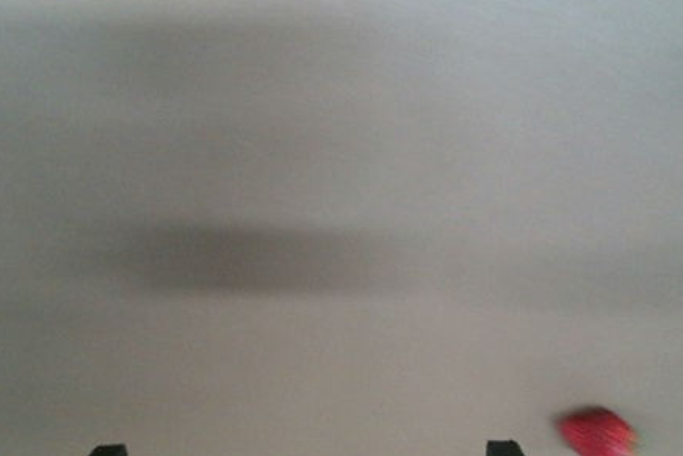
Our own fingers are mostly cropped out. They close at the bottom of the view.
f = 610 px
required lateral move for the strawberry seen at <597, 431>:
right
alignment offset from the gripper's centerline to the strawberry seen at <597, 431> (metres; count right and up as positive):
(0.143, -0.064)
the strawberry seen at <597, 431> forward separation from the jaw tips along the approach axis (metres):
0.146
